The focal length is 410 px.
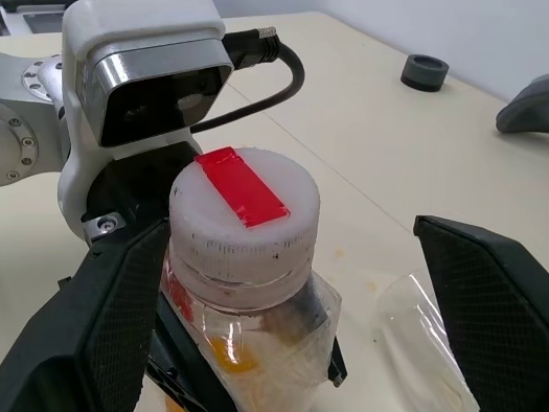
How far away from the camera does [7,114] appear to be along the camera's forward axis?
0.612 ft

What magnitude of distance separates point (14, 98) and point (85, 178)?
6.6 cm

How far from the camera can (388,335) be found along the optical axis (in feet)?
0.944

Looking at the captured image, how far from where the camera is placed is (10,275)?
0.273m

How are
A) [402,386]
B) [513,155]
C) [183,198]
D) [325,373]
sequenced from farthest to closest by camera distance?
[513,155]
[402,386]
[325,373]
[183,198]

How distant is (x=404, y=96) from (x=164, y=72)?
1.834 ft

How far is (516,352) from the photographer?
69 millimetres

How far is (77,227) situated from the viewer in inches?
6.82

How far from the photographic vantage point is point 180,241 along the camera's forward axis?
0.345ft

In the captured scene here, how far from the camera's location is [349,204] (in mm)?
392

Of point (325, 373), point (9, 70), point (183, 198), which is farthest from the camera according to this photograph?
point (9, 70)

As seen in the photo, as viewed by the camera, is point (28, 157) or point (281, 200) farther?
point (28, 157)

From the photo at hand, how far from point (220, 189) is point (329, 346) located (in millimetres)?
66

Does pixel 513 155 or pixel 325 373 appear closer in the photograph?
pixel 325 373

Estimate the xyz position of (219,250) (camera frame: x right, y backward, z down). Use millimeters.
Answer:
(-13, -98, 11)

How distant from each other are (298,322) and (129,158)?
0.093 m

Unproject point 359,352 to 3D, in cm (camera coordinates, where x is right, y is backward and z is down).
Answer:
(5.5, -27.3, 9.6)

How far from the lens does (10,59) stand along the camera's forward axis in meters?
0.206

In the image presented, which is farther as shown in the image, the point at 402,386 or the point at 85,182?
the point at 402,386

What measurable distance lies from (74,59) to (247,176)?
0.198ft

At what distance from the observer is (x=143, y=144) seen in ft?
0.523

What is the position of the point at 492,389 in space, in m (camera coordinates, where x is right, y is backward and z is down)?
(0.039, -0.075, 0.033)

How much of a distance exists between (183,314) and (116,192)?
61mm
